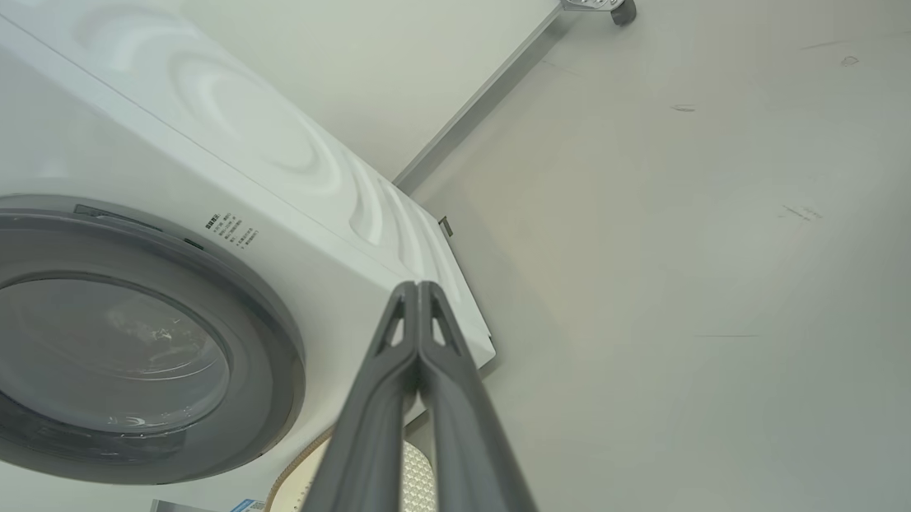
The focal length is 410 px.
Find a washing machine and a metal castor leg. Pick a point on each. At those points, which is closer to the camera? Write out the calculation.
Washing machine: pixel (148, 254), depth: about 37.2 cm
Metal castor leg: pixel (623, 13), depth: about 81.8 cm
Depths: 37.2 < 81.8
Answer: washing machine
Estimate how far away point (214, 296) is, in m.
0.410
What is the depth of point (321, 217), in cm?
48.1
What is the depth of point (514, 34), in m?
0.959
